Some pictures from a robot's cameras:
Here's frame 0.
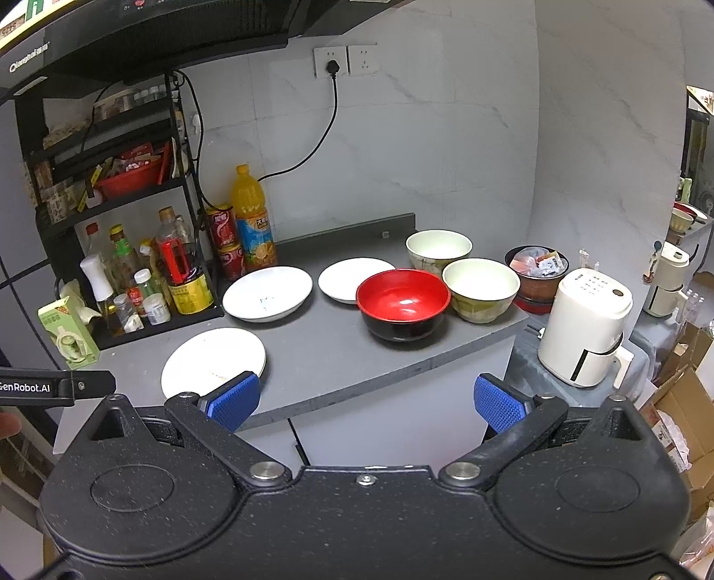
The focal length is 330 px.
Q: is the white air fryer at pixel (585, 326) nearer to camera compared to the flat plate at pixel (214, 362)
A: No.
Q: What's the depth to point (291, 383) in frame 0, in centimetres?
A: Around 49.7 cm.
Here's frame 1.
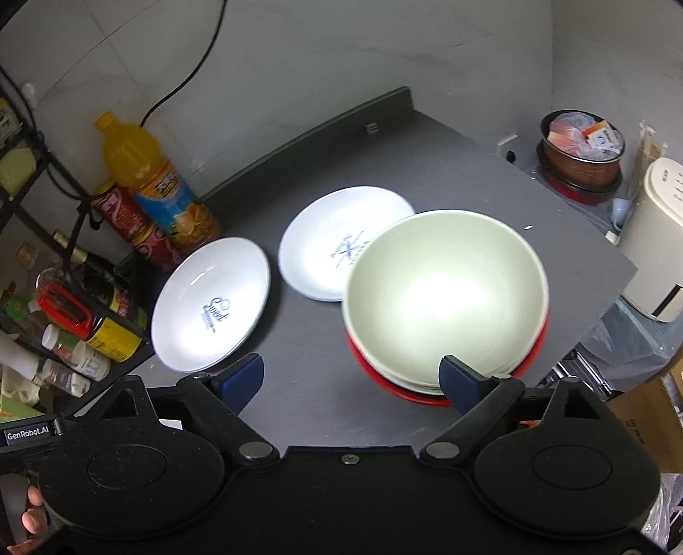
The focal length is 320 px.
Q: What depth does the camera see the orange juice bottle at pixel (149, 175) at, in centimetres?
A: Around 35.3 cm.
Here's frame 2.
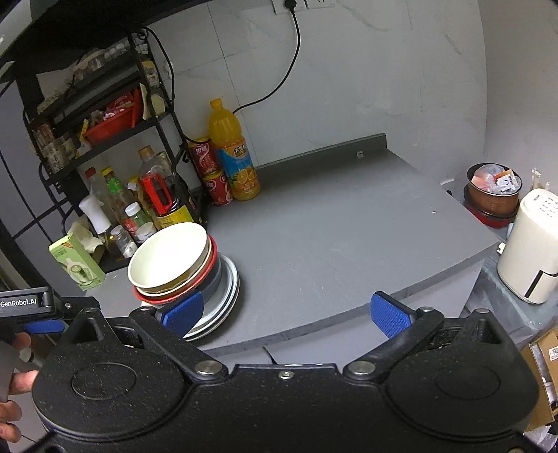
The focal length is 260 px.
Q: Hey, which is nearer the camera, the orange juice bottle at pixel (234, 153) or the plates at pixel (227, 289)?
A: The plates.
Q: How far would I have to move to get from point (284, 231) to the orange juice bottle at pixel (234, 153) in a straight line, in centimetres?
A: Around 23.8 cm.
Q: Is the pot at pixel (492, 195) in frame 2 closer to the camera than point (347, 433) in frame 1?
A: No.
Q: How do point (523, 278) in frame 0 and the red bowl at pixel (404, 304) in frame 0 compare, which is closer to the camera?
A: The red bowl at pixel (404, 304) in frame 0.
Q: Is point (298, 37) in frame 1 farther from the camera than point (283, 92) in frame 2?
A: No.
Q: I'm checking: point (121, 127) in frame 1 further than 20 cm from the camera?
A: Yes.
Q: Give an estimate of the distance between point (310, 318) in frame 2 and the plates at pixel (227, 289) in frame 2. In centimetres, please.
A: Around 14.4 cm.
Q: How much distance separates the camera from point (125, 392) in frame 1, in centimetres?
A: Around 7.0 cm.
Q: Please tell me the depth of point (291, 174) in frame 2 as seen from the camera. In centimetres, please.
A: Around 75.2 cm.
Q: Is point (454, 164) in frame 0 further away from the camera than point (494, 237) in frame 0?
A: No.
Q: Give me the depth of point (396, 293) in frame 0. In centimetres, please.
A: Around 61.9 cm.
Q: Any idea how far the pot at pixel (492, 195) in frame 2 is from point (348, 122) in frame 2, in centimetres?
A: Around 52.8 cm.
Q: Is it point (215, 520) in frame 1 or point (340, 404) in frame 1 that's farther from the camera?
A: Point (340, 404) in frame 1.
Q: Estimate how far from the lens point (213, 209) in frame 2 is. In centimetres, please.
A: Around 71.1 cm.
